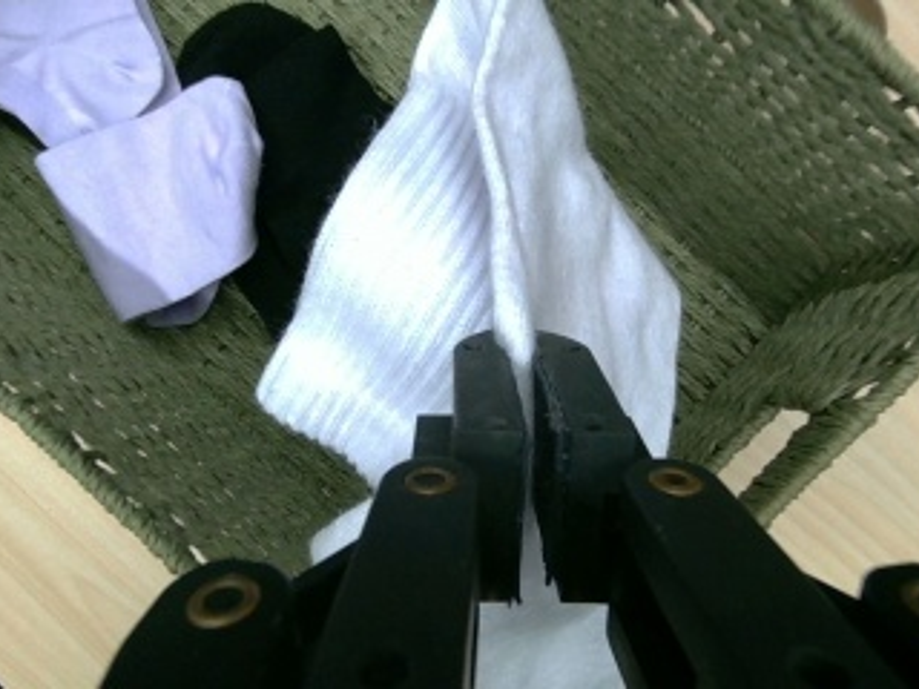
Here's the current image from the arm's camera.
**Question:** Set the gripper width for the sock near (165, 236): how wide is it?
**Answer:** That'd be about 0.081 metres.

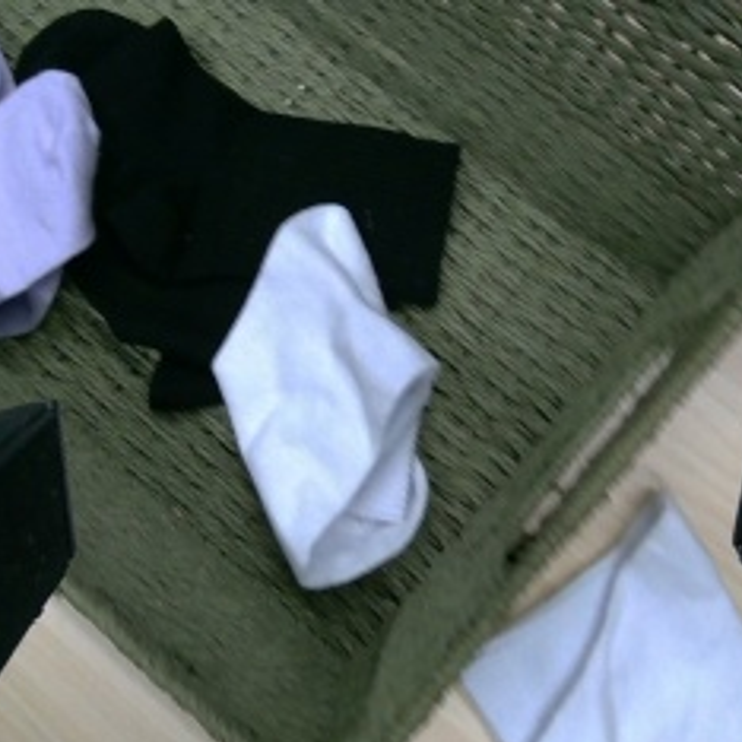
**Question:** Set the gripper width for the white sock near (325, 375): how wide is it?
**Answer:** That'd be about 0.083 metres.

